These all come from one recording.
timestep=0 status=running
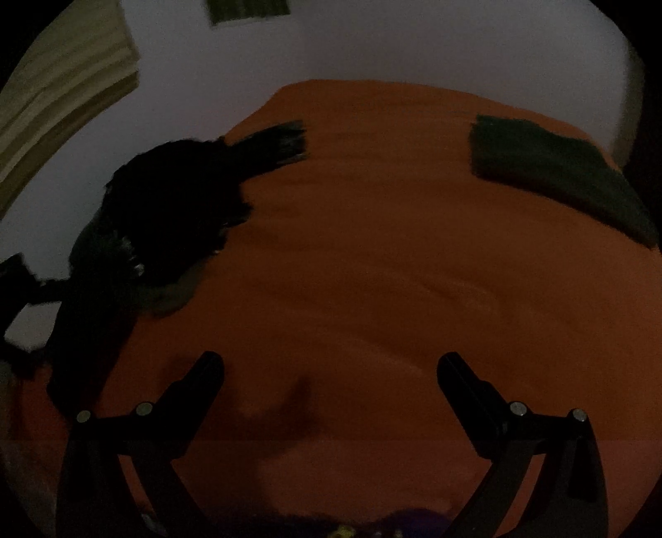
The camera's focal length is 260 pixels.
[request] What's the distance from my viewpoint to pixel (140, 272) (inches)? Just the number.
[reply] 13.8
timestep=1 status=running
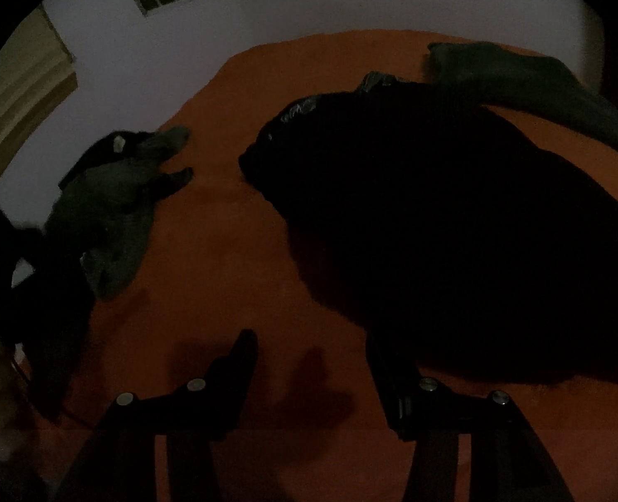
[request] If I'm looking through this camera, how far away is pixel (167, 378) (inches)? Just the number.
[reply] 9.0
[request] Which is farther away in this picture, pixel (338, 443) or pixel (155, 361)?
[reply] pixel (155, 361)
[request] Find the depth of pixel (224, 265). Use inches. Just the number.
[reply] 11.4
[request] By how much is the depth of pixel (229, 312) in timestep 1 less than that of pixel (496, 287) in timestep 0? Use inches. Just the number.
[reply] 1.9
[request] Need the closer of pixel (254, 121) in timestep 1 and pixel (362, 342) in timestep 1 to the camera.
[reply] pixel (362, 342) in timestep 1
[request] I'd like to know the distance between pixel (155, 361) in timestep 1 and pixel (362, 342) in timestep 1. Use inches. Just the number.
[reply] 9.6
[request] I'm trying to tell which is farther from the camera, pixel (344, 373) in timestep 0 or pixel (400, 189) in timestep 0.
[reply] pixel (400, 189) in timestep 0
